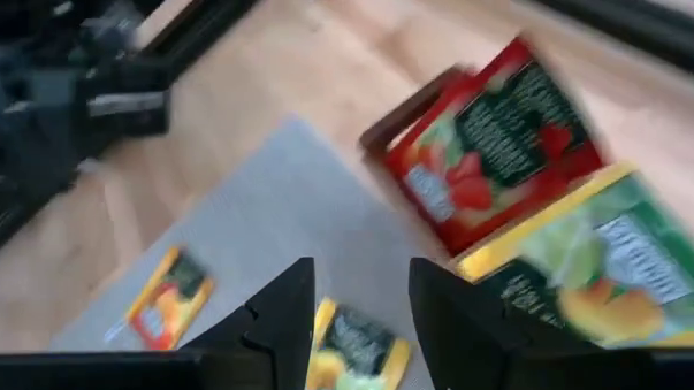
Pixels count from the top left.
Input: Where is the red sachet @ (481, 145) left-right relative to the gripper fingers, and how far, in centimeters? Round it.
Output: 6 centimeters right.
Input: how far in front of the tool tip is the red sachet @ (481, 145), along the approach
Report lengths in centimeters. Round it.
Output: 7 centimeters.
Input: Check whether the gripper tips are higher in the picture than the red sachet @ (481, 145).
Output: No.
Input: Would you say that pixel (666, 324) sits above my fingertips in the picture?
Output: No.
